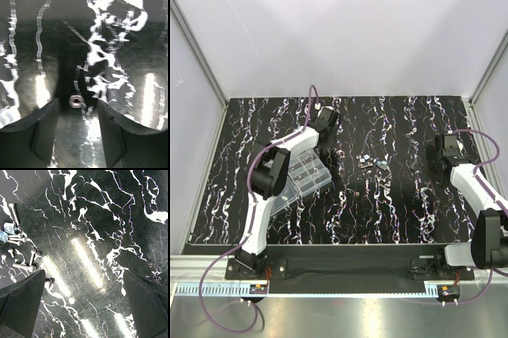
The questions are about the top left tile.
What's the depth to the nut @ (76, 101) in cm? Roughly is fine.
~15 centimeters
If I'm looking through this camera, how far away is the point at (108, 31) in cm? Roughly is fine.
~14 centimeters
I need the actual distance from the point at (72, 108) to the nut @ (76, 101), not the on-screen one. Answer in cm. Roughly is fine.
~1 centimeter
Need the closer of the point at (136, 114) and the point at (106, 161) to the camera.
the point at (106, 161)
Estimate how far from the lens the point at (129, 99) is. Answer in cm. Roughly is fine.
~16 centimeters
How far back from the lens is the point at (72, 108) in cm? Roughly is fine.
~15 centimeters
